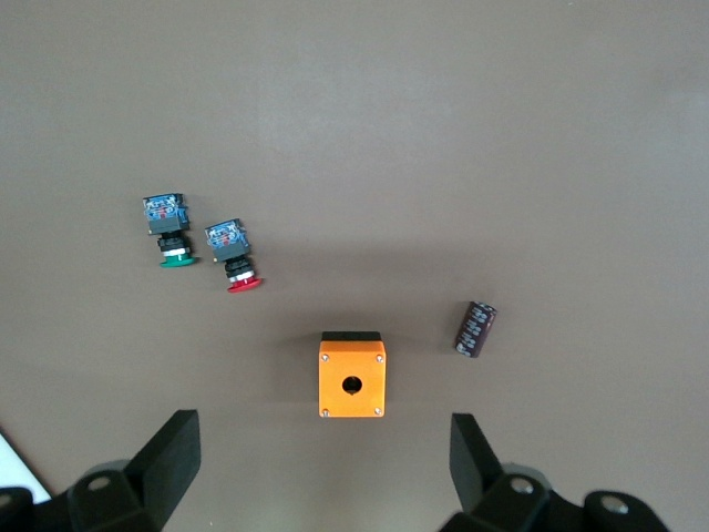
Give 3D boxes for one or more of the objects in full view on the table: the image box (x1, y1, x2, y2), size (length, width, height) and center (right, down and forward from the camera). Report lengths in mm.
1. orange box: [319, 332, 387, 418], [78, 72, 63], [-3, 119, 497] mm
2. black cylindrical capacitor: [454, 301, 497, 358], [65, 27, 28], [142, 74, 510] mm

